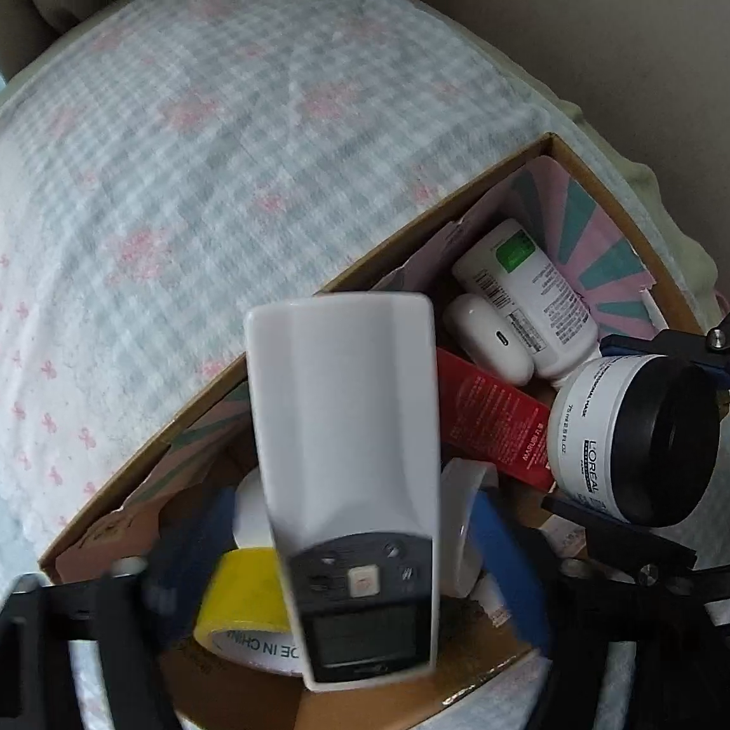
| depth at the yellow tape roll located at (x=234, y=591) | 6.2 inches |
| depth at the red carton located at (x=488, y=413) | 7.4 inches |
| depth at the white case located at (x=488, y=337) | 7.4 inches |
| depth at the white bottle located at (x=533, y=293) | 7.1 inches |
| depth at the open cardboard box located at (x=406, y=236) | 5.2 inches |
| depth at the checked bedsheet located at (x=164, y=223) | 8.8 inches |
